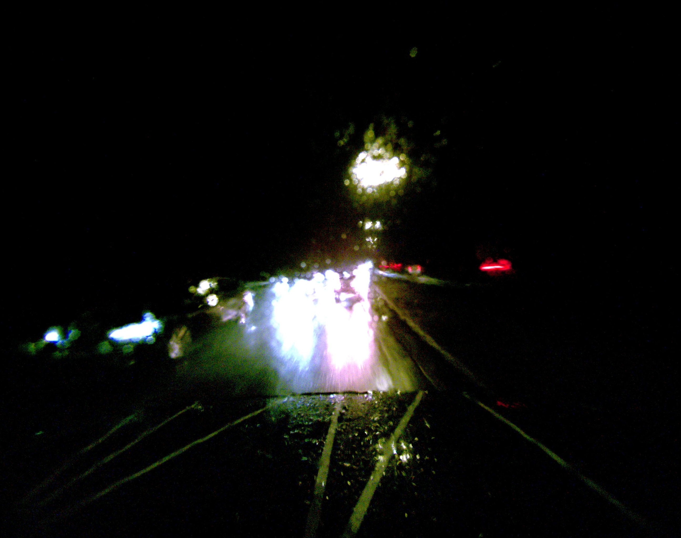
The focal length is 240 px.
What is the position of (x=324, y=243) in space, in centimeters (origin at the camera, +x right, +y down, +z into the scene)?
(-521, -843, 7082)

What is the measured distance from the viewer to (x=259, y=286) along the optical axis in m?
24.3

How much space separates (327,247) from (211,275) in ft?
165

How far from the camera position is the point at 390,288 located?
15.4 m

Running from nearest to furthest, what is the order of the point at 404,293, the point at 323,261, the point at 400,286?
the point at 404,293 < the point at 400,286 < the point at 323,261

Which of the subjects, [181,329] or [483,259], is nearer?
[181,329]

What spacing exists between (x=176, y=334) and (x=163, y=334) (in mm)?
307

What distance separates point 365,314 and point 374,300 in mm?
3385

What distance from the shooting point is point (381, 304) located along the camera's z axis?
411 inches

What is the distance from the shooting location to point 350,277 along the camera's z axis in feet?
42.9

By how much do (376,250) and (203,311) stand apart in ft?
158

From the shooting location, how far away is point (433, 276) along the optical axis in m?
11.9

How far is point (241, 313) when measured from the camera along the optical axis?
7187mm

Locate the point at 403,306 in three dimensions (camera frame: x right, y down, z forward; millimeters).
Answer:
(2337, 1308, 9028)

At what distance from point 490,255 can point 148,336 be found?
31230 mm

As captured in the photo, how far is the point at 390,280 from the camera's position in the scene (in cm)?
2030

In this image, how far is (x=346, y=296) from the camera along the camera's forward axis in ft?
43.5

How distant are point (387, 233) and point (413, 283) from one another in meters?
9.40

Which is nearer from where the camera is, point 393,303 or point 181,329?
point 181,329

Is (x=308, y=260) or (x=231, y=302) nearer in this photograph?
(x=231, y=302)

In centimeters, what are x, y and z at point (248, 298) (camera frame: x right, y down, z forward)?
(-303, 86, 772)

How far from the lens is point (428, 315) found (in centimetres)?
711

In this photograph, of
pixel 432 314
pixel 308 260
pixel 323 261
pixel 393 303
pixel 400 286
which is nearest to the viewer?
pixel 432 314
